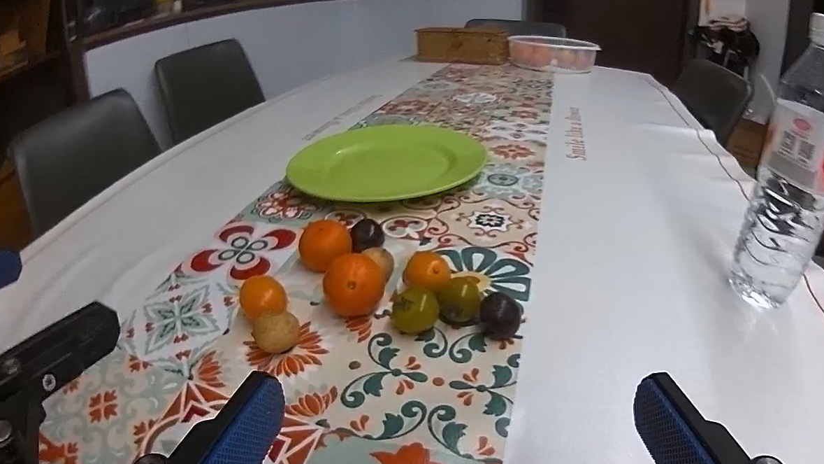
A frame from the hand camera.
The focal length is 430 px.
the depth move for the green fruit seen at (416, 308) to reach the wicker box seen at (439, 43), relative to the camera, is farther
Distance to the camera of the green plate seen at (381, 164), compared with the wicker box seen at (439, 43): closer.
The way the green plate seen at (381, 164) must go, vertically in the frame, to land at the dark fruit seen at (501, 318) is down.
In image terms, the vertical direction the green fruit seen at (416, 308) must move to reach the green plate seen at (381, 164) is up.
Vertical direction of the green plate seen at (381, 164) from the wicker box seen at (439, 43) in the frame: down
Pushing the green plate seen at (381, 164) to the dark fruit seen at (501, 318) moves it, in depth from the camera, closer
